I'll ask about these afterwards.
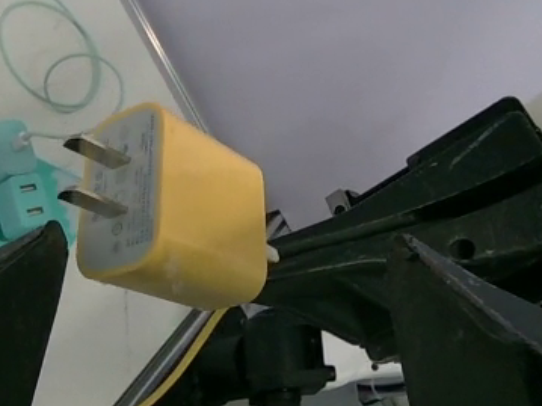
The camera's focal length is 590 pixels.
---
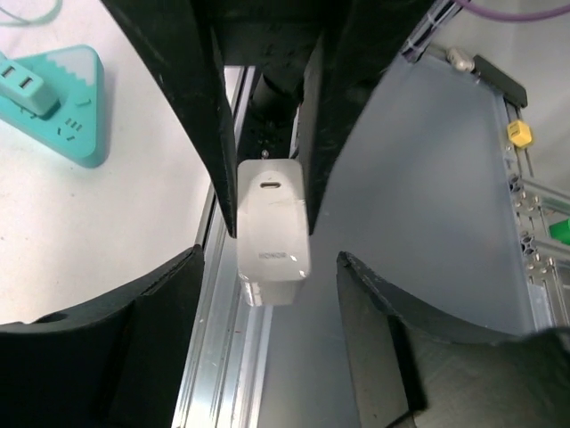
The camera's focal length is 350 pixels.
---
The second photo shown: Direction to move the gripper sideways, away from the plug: right.
